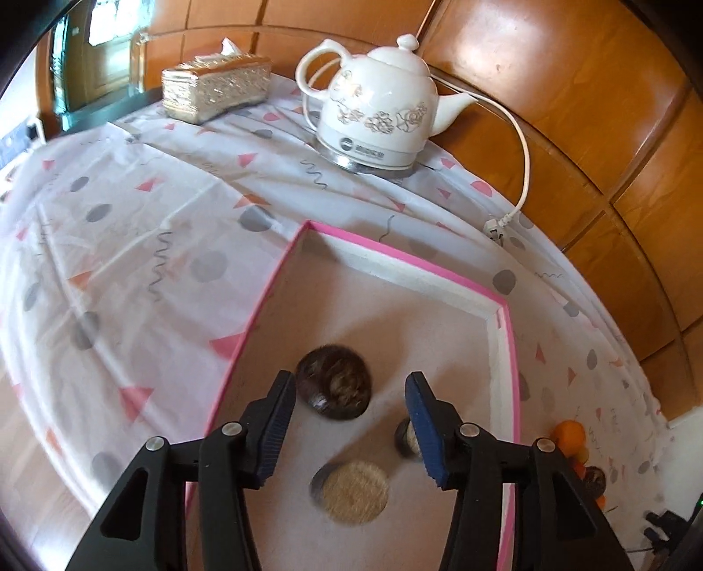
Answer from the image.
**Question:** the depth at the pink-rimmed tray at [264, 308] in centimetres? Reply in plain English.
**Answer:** In this image, the depth of the pink-rimmed tray at [264, 308] is roughly 15.1 centimeters.

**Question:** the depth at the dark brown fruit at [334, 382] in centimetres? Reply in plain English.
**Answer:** In this image, the depth of the dark brown fruit at [334, 382] is roughly 13.8 centimeters.

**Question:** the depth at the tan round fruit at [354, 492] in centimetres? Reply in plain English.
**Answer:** In this image, the depth of the tan round fruit at [354, 492] is roughly 10.5 centimeters.

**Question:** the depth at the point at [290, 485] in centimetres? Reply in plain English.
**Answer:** In this image, the depth of the point at [290, 485] is roughly 12.0 centimeters.

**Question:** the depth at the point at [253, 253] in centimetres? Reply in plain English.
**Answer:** In this image, the depth of the point at [253, 253] is roughly 19.8 centimeters.

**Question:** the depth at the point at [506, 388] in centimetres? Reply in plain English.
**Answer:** In this image, the depth of the point at [506, 388] is roughly 17.3 centimeters.

